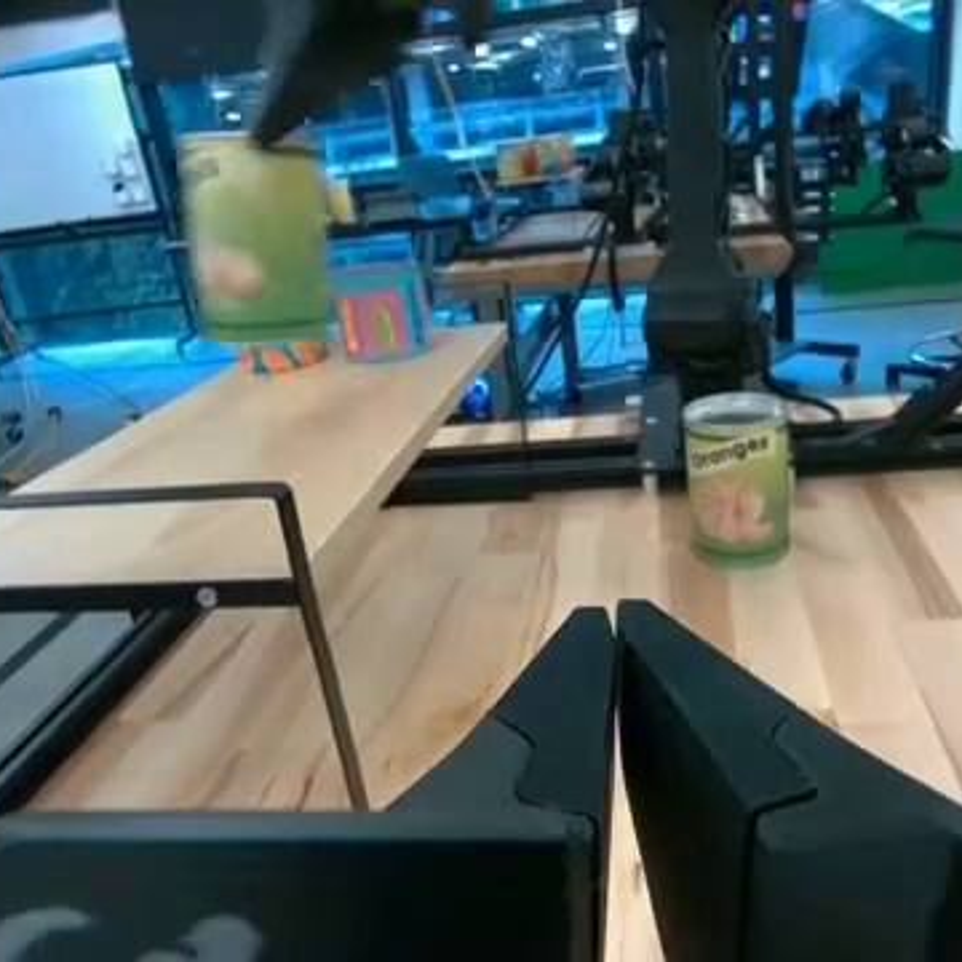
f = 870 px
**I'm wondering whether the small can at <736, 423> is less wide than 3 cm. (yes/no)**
No.

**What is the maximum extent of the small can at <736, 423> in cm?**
Roughly 11.2 cm.

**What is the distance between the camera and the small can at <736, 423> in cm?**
Roughly 54.4 cm.

